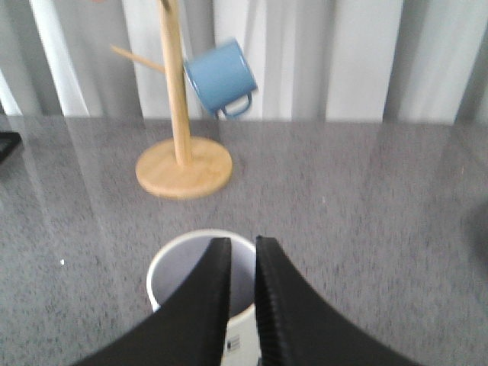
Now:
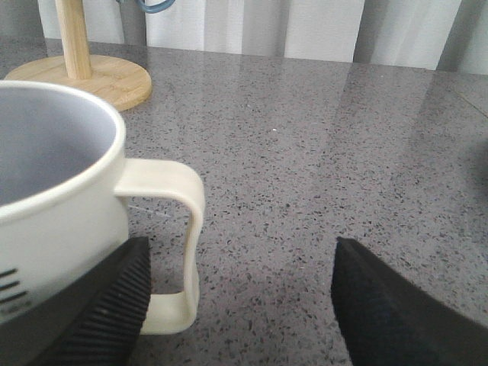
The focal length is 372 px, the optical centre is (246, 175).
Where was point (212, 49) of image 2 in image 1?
[268, 115]
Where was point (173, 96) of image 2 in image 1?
[247, 170]
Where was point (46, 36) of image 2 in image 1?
[144, 115]
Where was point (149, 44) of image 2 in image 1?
[220, 118]
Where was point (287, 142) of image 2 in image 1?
[333, 212]
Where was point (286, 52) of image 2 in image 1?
[327, 115]
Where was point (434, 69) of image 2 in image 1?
[452, 122]
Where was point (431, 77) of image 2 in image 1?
[449, 134]
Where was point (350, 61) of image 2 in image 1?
[380, 121]
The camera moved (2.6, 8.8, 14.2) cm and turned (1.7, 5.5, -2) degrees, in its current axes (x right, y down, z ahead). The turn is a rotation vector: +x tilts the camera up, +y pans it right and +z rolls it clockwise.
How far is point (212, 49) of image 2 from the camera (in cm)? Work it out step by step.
In image 1: (268, 115)
Lens distortion: small
Corrected for the turn = (268, 115) rotated by (-1.7, -5.5, 2) degrees = (234, 127)
Disparity in y = 127 − 49 = 78 px
Pixels from centre = 127 − 175 = -48 px
Depth = (focal length × move down − pixels from centre × move ahead) / disparity = (372 × 8.8 − (-48) × 14.2) / 78 = (3273.6 − (-681.6)) / 78 = 3955.2 / 78 = 50.7 cm
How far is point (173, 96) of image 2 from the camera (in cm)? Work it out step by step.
In image 1: (247, 170)
Lens distortion: small
Corrected for the turn = (247, 170) rotated by (-1.7, -5.5, 2) degrees = (211, 180)
Disparity in y = 180 − 96 = 84 px
Pixels from centre = 180 − 175 = 5 px
Depth = (focal length × move down − pixels from centre × move ahead) / disparity = (372 × 8.8 − 5 × 14.2) / 84 = (3273.6 − 71) / 84 = 3202.6 / 84 = 38.1 cm
